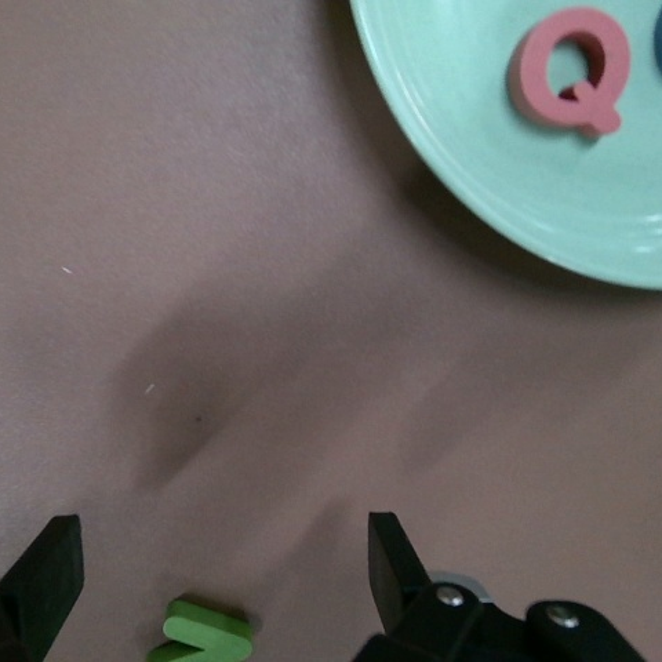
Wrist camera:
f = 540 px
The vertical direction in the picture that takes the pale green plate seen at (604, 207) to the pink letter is up.
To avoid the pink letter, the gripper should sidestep left.
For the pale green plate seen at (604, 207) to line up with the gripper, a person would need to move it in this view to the left.
